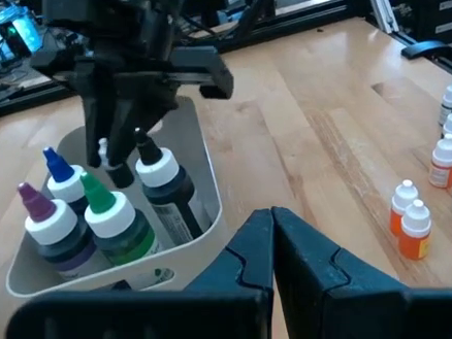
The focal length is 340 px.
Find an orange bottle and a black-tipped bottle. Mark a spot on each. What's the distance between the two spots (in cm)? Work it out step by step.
Orange bottle: at (416, 219), depth ≈ 21.8 cm
Black-tipped bottle: at (168, 189), depth ≈ 24.0 cm
Gap in the image plane ≈ 16.8 cm
Depth gap = 24.0 - 21.8 = 2.2 cm
Straight-line distance = sqrt(gap in the image plane^2 + depth gap^2) = sqrt(16.8^2 + 2.2^2) = 16.9 cm
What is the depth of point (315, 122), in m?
0.40
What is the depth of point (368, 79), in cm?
44.3
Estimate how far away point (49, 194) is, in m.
0.27
